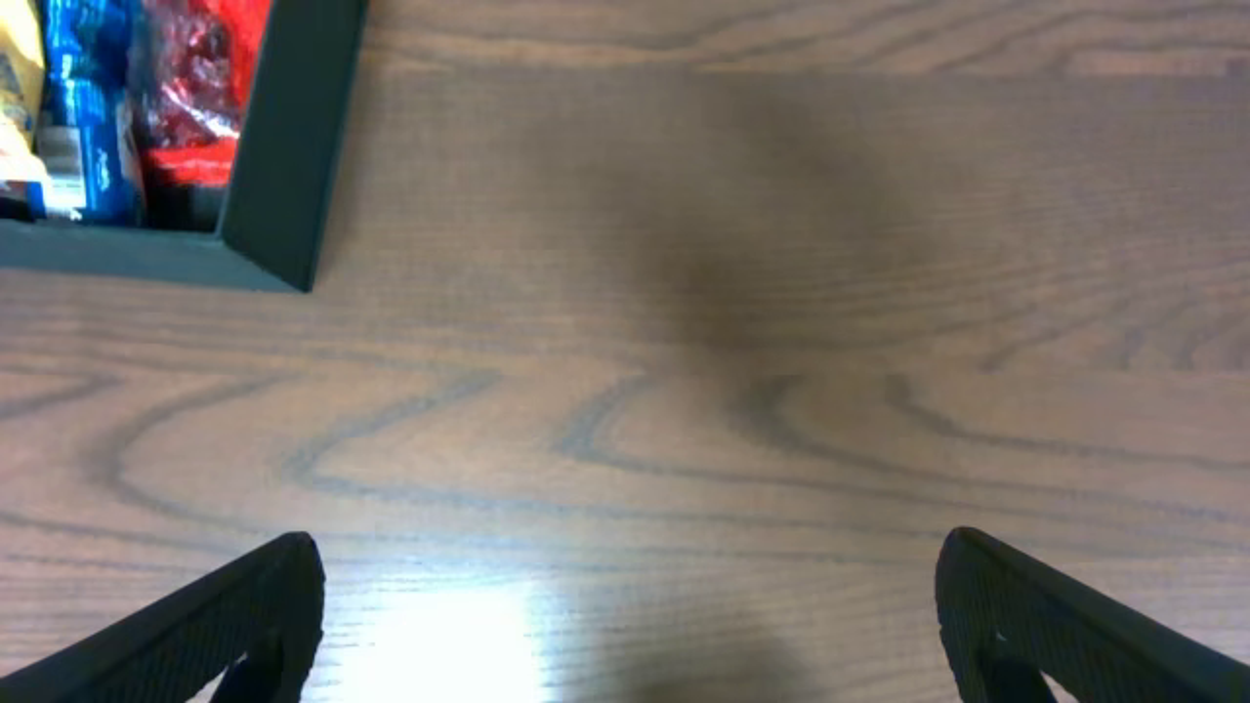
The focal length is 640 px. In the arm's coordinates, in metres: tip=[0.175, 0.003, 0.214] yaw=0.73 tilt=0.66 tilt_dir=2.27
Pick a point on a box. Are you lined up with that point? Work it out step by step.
Box: at (258, 254)
Going straight down, the gripper lands at: (607, 523)
Error right in the picture ≈ -0.159 m
Error up in the picture ≈ 0.116 m
Picture right, in the arm's axes = (cos(yaw), sin(yaw)) = (cos(0.73), sin(0.73)) = (0.745, 0.667)
Picture up, in the arm's axes = (-sin(yaw), cos(yaw)) = (-0.667, 0.745)
Move = error right × picture right + error up × picture up = -0.159 × (0.745, 0.667) + 0.116 × (-0.667, 0.745) = (-0.196, -0.020) m
Target = tip + move = (0.175, 0.003) + (-0.196, -0.020) = (-0.021, -0.017) m
Length of the move = √((-0.196)² + (-0.020)²) = 0.197 m
Lined up (within 0.02 m)? 0.197 ≥ 0.02, so no
